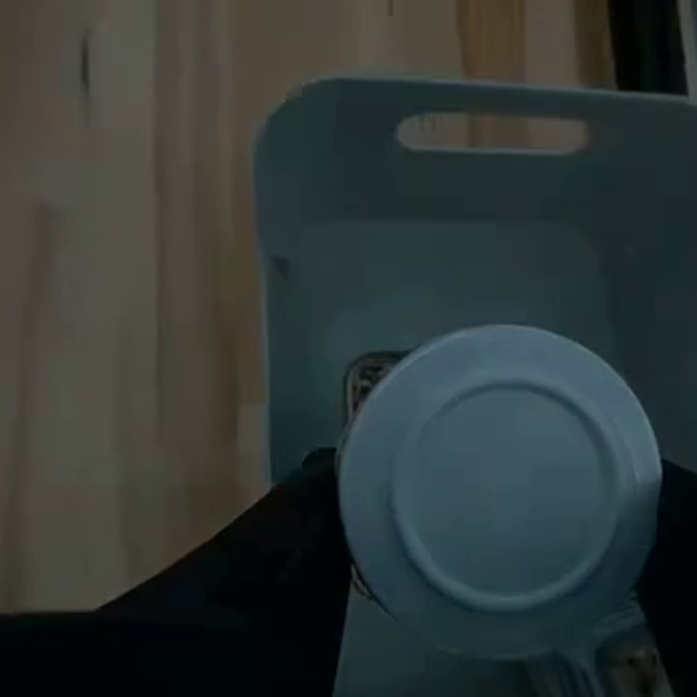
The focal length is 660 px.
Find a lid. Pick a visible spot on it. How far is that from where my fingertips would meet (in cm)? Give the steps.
Where the fingertips would meet: at (499, 477), depth ≈ 10.9 cm
Lid: at (500, 454), depth ≈ 9.1 cm
Forward = object depth − fingertip depth = 9.1 − 10.9 = -1.8 cm
Right of the fingertips ≈ -0.2 cm
Down from the fingertips ≈ -0.6 cm
Total distance = √(forward² + right² + down²) = √((-1.8)² + (-0.2)² + (-0.6)²) = 1.9 cm
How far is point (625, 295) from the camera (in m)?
0.253
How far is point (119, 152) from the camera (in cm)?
22.4
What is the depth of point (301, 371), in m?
0.225
